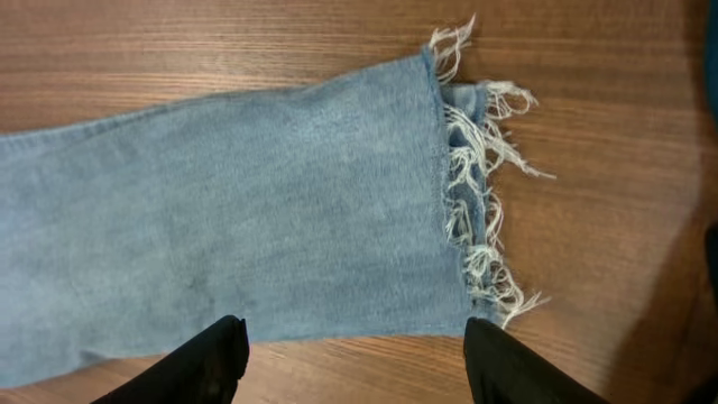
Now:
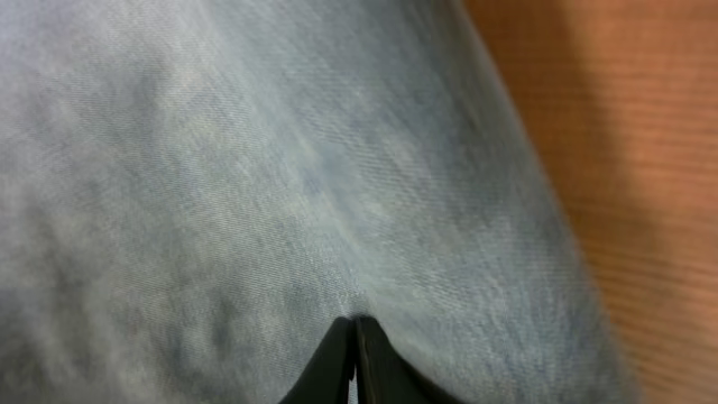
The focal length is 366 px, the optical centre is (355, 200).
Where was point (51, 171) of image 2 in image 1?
out of view
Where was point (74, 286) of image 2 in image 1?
out of view
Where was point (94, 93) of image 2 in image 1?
out of view
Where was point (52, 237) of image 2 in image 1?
out of view
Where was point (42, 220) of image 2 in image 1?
out of view
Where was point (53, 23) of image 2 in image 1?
out of view
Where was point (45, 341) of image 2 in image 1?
out of view
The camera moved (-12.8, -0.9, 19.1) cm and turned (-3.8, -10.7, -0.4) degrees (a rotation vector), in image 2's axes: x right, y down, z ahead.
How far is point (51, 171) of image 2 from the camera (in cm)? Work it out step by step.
Match in image 1: out of view, so can't triangulate
Estimated depth ≈ 11.8 cm
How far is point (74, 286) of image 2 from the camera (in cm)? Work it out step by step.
Match in image 1: out of view, so can't triangulate
Estimated depth ≈ 11.9 cm
